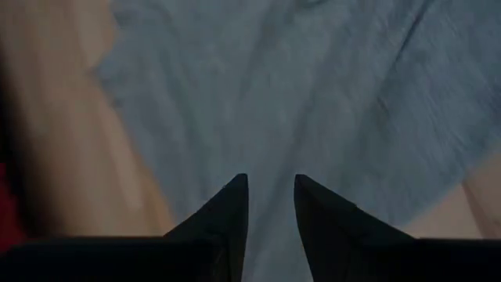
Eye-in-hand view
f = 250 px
I need the distance between the fingertips and the grey cloth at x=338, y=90. Give it in metres. Roughly is fine. Reply in plain English. Answer: Right now, the grey cloth is 0.10 metres from the gripper tips.
